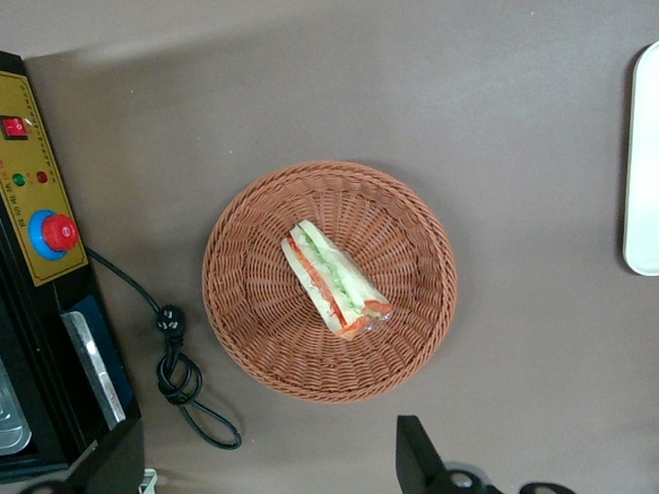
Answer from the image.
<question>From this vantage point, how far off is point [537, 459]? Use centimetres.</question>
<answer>59.7</answer>
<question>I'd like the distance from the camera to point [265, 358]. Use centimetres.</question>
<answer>54.9</answer>
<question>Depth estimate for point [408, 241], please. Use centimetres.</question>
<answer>52.8</answer>
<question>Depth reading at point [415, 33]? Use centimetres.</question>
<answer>48.7</answer>
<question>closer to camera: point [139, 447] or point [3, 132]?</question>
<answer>point [139, 447]</answer>
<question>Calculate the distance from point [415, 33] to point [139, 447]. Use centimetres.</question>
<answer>48.6</answer>
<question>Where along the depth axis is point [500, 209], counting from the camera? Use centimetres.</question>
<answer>52.5</answer>
